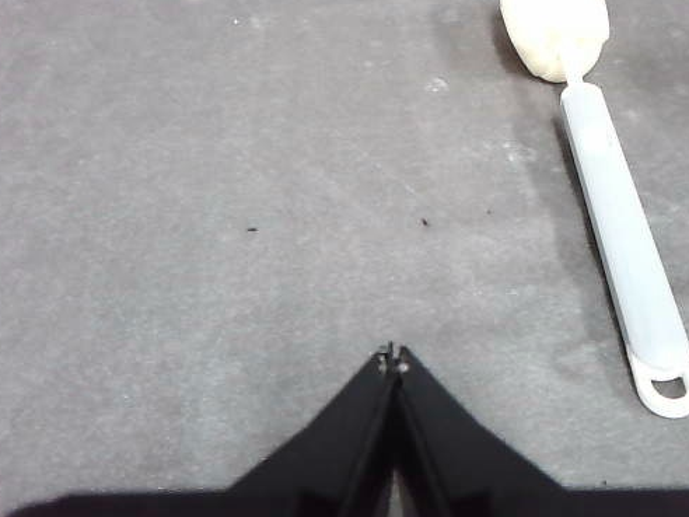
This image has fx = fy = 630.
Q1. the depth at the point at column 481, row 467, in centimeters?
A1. Somewhere near 8.4 centimeters.

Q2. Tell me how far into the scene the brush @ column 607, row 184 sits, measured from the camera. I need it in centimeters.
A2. That's 25.1 centimeters.

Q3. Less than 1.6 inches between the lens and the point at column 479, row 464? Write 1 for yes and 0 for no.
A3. 0

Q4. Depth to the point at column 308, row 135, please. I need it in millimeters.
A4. 318 millimeters, roughly.

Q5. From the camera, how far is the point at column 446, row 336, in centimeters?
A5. 22.5 centimeters, roughly.

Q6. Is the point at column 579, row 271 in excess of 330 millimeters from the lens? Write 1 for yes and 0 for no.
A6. 0

